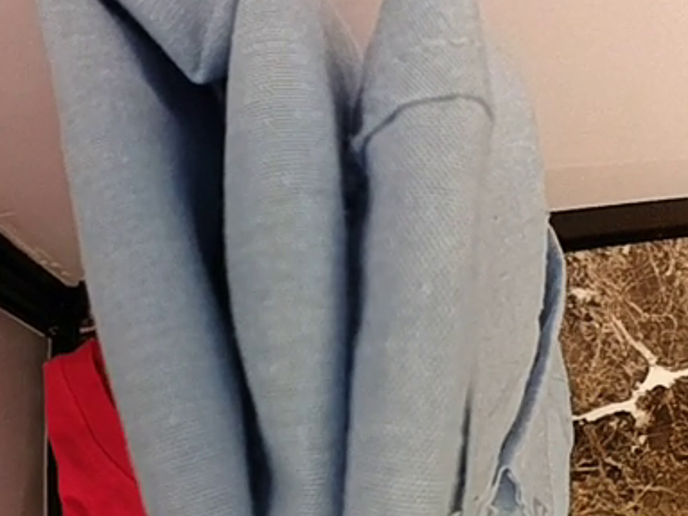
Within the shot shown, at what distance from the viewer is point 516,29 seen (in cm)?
24.7

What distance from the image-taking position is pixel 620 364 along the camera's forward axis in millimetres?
329

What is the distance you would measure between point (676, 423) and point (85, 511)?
341 millimetres

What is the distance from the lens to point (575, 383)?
328 mm

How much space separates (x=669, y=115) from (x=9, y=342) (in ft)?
1.421

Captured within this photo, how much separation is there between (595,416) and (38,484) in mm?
362

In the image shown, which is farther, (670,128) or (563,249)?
(563,249)

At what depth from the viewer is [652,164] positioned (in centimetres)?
34.1

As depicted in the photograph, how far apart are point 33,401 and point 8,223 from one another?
0.134 metres

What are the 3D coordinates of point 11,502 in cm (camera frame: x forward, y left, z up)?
(33.2, 21.2, -15.5)

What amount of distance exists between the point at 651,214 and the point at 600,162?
0.062m

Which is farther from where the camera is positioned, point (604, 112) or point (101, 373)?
point (101, 373)

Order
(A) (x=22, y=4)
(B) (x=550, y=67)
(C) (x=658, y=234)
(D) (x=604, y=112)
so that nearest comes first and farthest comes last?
(A) (x=22, y=4)
(B) (x=550, y=67)
(D) (x=604, y=112)
(C) (x=658, y=234)

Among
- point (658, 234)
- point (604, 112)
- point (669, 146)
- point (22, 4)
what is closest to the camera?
point (22, 4)

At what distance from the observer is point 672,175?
13.86 inches

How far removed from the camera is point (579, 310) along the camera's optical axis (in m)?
0.346

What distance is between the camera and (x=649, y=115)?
0.991 ft

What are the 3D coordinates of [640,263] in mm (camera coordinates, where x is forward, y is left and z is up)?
(353, -184, 0)

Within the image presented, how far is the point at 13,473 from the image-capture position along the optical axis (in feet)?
1.126

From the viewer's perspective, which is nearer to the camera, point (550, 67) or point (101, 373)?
point (550, 67)

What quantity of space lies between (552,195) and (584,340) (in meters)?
0.091

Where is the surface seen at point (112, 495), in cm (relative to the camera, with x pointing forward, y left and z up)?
(30.2, 12.6, -12.9)

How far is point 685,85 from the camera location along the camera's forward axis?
0.280 meters
